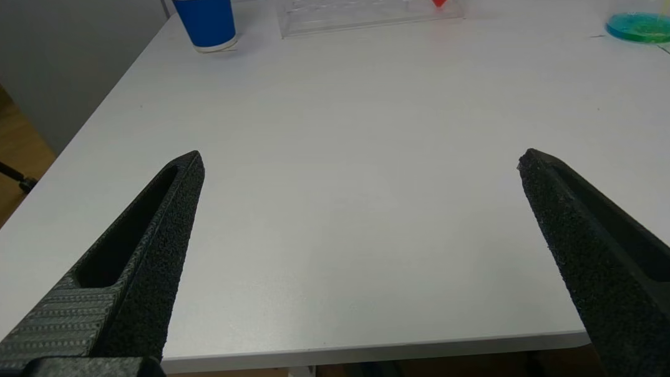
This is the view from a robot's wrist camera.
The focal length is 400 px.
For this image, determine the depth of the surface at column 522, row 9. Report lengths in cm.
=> That's 50.9 cm.
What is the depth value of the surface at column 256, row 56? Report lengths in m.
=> The surface at column 256, row 56 sits about 0.497 m away.
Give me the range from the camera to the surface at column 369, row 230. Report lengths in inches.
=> Close to 10.8 in.
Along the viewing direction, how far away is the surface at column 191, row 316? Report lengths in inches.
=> Approximately 9.5 in.
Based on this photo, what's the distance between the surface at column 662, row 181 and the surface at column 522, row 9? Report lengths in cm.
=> Looks like 32.7 cm.
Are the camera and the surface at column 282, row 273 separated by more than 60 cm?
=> No
